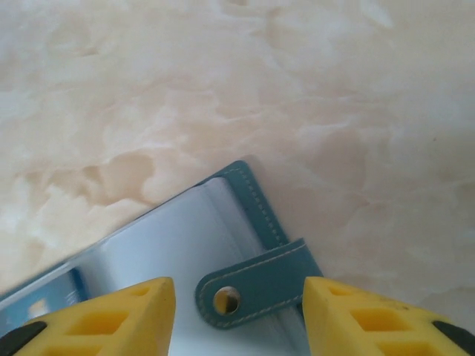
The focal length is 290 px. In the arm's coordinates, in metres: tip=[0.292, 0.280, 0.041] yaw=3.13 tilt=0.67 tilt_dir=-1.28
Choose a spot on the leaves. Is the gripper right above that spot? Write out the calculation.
Leaves: pixel (171, 245)
Spot straight below the gripper: (254, 278)
Gap right in the picture ~ -0.039 m
Gap up in the picture ~ 0.014 m
Picture right, in the arm's axes = (cos(yaw), sin(yaw)) = (cos(3.13), sin(3.13)) = (-1.000, 0.012)
Picture up, in the arm's axes = (-sin(yaw), cos(yaw)) = (-0.012, -1.000)
Move = gap right * picture right + gap up * picture up = -0.039 * (-1.000, 0.012) + 0.014 * (-0.012, -1.000) = (0.039, -0.014) m
Target = tip + move = (0.292, 0.280) + (0.039, -0.014) = (0.331, 0.266) m
Length of the move = sqrt(0.039**2 + (-0.014)**2) = 0.041 m
Lined up (within 0.02 m)? 0.041 >= 0.02, so no
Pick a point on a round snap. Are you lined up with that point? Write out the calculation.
Round snap: pixel (226, 300)
Spot straight below the gripper: (254, 278)
Gap right in the picture ~ -0.012 m
Gap up in the picture ~ -0.009 m
Picture right, in the arm's axes = (cos(yaw), sin(yaw)) = (cos(3.13), sin(3.13)) = (-1.000, 0.012)
Picture up, in the arm's axes = (-sin(yaw), cos(yaw)) = (-0.012, -1.000)
Move = gap right * picture right + gap up * picture up = -0.012 * (-1.000, 0.012) + (-0.009) * (-0.012, -1.000) = (0.012, 0.009) m
Target = tip + move = (0.292, 0.280) + (0.012, 0.009) = (0.304, 0.289) m
Length of the move = sqrt(0.012**2 + 0.009**2) = 0.015 m
Lined up (within 0.02 m)? 0.015 < 0.02, so yes
